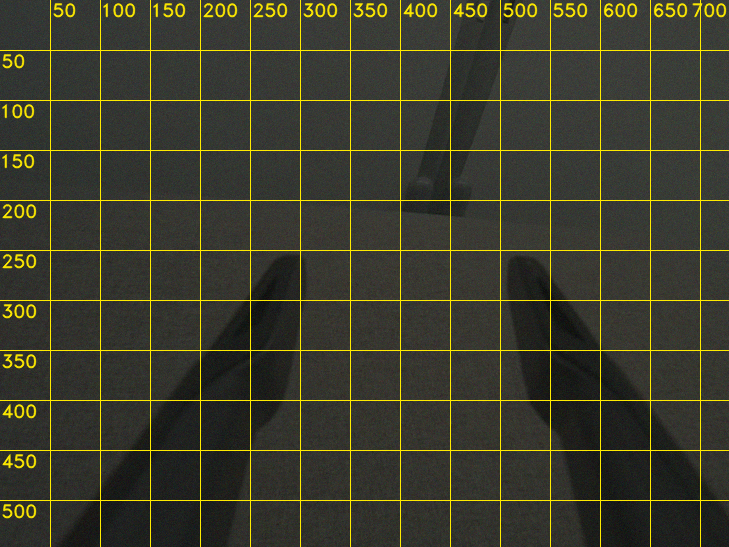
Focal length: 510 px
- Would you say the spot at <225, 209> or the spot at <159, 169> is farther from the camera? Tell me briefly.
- I'd go with the spot at <159, 169>.
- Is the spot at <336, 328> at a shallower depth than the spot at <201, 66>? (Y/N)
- Y
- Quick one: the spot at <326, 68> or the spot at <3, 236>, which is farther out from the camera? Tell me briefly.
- That would be the spot at <326, 68>.
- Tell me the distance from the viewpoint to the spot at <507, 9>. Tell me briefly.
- 55.9 centimeters.
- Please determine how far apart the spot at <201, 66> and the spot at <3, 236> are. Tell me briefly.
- Somewhere around 33.6 centimeters.
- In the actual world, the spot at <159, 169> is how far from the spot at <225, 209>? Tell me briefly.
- They're about 31.4 centimeters apart.
